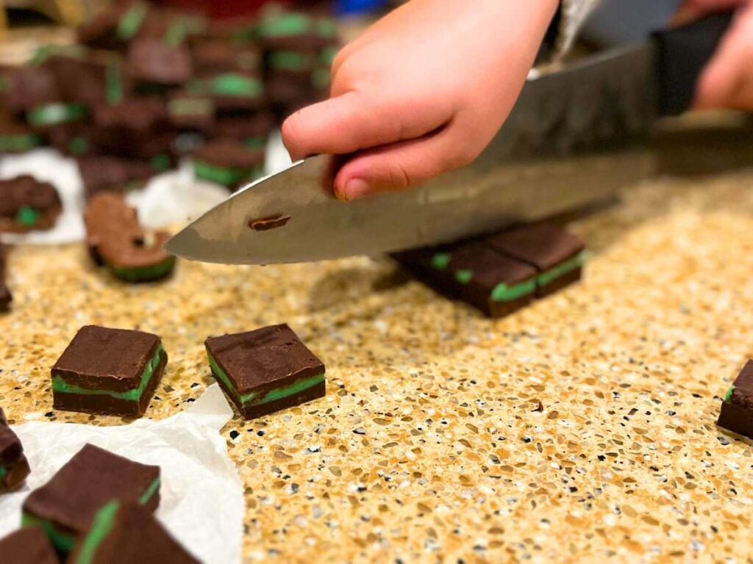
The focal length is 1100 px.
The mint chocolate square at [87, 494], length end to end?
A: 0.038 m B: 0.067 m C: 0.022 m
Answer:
A
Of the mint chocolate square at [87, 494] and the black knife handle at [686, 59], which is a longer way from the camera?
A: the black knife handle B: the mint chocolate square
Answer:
A
